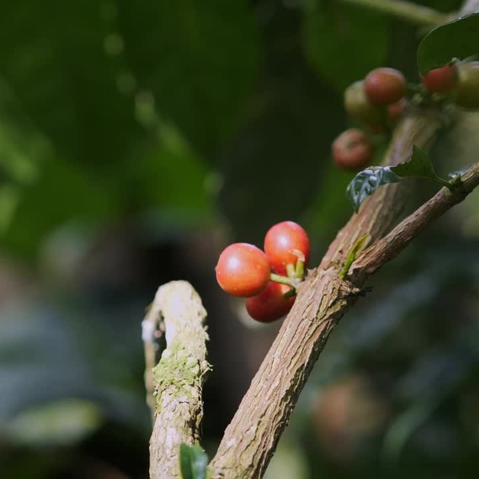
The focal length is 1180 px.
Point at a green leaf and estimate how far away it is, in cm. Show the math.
Pixel: (391, 176)
Edge pixels: (346, 191), (433, 164)
Size in pixels = sqrt((433 - 346)**2 + (191 - 164)**2) = 91 px
Real size ~ 2.4 cm
Distance from the camera = focal length * real size / size in pixels = 1180 * 2.4 / 91 = 31.1 cm
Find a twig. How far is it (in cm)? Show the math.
Pixel: (313, 320)
Edge pixels: (227, 476), (428, 111)
Size in pixels = sqrt((428 - 227)**2 + (476 - 111)**2) = 417 px
Real size ~ 10.7 cm
Distance from the camera = focal length * real size / size in pixels = 1180 * 10.7 / 417 = 30.3 cm
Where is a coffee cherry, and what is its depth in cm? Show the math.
Pixel: (243, 270)
Edge pixels: (219, 257), (267, 283)
Size in pixels = sqrt((267 - 219)**2 + (283 - 257)**2) = 55 px
Real size ~ 1.5 cm
Distance from the camera = focal length * real size / size in pixels = 1180 * 1.5 / 55 = 32.2 cm
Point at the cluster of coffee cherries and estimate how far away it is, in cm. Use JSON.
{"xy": [392, 102], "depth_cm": 37.0}
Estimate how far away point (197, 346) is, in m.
0.32
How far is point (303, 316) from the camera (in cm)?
30.6
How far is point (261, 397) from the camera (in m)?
0.29
